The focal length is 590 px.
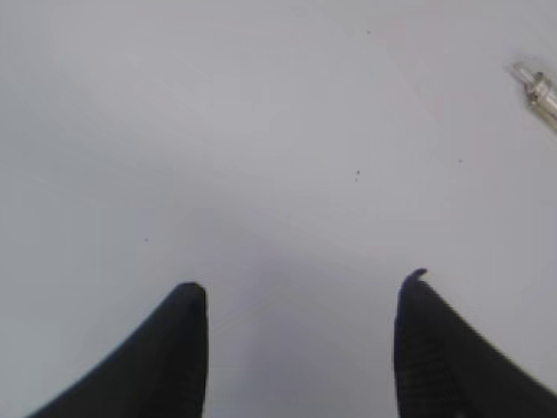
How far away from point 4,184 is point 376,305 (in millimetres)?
177

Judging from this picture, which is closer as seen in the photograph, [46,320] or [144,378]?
[144,378]

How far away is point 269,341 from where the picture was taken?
28.1cm

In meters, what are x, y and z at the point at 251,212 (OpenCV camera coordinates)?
(-0.012, 0.001, 0.274)

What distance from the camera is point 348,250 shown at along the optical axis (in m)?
0.281

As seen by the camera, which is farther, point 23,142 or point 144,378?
point 23,142

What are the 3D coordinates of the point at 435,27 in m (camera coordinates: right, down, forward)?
(0.074, -0.086, 0.275)

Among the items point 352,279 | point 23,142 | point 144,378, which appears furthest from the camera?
point 352,279

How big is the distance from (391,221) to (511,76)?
3.60 inches

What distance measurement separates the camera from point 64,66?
0.853 ft

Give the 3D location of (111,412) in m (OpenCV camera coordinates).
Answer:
(-0.021, 0.025, 0.076)

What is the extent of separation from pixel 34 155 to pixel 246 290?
11.2cm

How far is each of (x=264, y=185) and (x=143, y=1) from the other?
0.324 feet

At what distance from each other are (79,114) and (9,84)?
3.2cm

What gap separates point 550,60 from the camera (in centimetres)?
28.2

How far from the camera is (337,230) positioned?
279 millimetres

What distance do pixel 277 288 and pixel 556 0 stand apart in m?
0.193

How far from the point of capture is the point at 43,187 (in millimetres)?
264

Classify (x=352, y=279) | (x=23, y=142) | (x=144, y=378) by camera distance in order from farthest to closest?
(x=352, y=279)
(x=23, y=142)
(x=144, y=378)

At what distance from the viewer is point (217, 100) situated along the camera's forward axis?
0.879ft

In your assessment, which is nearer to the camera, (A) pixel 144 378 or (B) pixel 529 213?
(A) pixel 144 378

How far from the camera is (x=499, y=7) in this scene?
277mm

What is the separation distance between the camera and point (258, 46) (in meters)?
0.267
